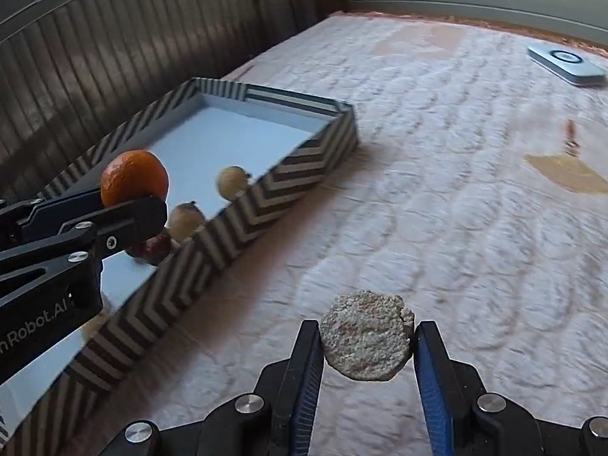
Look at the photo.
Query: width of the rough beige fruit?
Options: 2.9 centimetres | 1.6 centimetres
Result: 2.9 centimetres
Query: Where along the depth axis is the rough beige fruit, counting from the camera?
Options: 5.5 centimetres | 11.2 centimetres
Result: 11.2 centimetres
